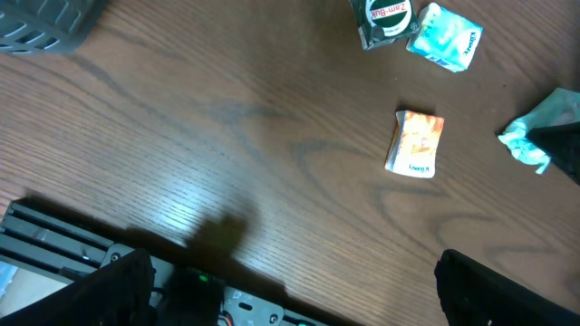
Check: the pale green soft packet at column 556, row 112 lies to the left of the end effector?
No.

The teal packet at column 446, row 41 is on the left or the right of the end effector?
right

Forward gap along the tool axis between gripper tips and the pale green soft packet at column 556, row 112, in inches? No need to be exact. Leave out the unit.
11

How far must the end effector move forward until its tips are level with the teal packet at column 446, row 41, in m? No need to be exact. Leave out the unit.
0.30

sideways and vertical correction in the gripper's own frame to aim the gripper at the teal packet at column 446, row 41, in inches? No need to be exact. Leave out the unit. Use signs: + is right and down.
7, -2

